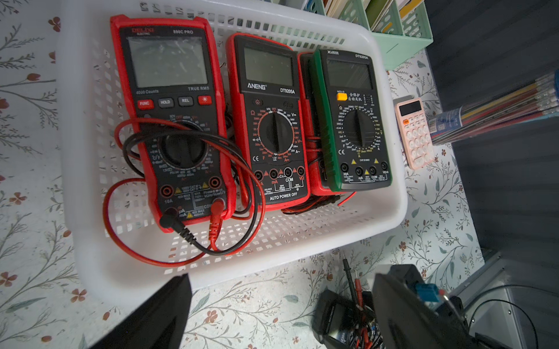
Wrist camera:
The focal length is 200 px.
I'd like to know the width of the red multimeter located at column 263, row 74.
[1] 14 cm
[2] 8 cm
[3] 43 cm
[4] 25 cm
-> 2
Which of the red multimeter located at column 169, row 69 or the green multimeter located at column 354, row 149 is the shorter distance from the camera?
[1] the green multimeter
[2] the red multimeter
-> 2
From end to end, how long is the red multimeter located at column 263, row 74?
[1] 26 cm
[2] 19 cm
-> 2
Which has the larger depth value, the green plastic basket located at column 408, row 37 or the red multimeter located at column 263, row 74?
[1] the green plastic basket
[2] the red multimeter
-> 1
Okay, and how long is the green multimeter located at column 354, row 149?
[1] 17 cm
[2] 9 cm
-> 1
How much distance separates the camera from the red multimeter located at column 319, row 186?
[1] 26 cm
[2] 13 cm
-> 1
